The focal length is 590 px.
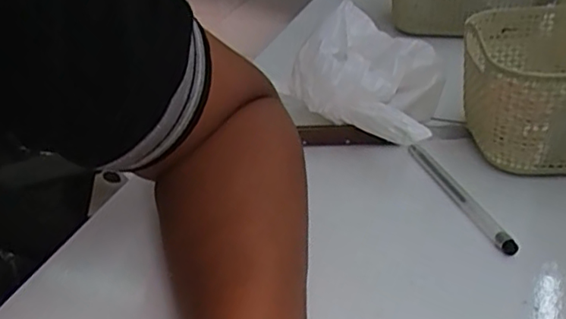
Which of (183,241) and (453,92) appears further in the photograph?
(453,92)

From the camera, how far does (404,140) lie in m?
0.422

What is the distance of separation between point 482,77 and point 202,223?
0.228 meters

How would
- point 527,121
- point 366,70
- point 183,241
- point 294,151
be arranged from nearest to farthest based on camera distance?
1. point 183,241
2. point 294,151
3. point 527,121
4. point 366,70

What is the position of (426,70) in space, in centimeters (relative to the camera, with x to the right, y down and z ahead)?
(11.4, -7.1, 47.3)

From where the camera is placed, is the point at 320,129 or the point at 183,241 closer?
the point at 183,241

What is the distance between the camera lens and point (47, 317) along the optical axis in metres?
0.331

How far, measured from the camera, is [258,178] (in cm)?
32.1

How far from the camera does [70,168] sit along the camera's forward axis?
313 millimetres

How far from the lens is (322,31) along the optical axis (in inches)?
17.65

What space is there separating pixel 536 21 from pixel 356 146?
17.6 centimetres

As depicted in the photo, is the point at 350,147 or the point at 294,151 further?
the point at 350,147

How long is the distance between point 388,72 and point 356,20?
0.052 m

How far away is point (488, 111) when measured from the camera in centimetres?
42.7

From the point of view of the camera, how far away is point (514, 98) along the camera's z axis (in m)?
0.388

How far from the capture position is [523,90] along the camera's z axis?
37.7 cm

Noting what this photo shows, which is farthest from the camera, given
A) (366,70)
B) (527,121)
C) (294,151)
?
(366,70)

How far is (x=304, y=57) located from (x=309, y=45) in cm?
1.0

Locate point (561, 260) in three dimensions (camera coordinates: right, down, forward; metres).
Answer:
(0.222, 0.080, 0.472)

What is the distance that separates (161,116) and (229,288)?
3.89 inches

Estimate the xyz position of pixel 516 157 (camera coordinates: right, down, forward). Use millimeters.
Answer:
(161, -1, 408)

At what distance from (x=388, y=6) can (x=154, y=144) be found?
1.542 ft

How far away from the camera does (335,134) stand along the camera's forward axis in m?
0.472
